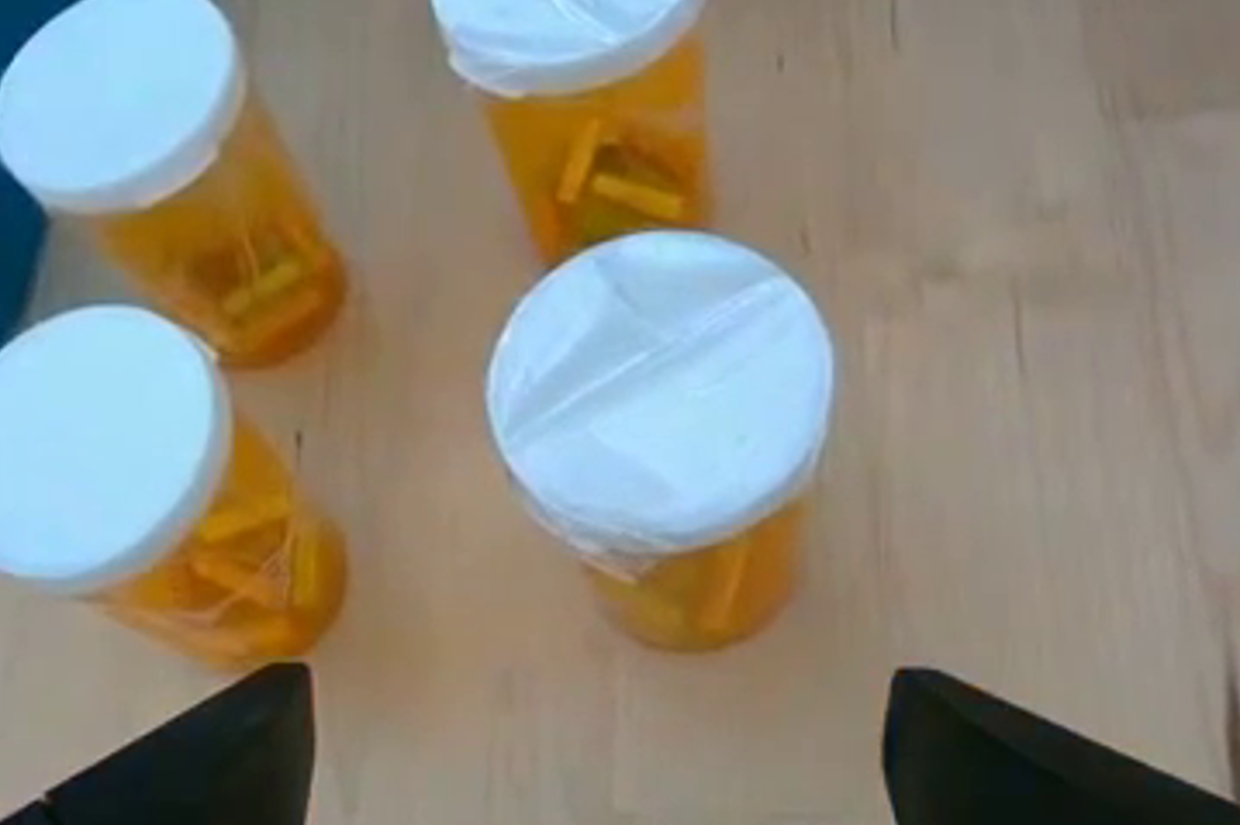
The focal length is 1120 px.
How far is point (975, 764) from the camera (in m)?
0.087
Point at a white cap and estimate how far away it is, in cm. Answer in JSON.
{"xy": [88, 429], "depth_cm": 16.5}
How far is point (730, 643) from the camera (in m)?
0.198
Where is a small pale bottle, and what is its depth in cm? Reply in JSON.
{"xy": [664, 364], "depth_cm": 14.6}
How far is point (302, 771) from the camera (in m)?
0.110
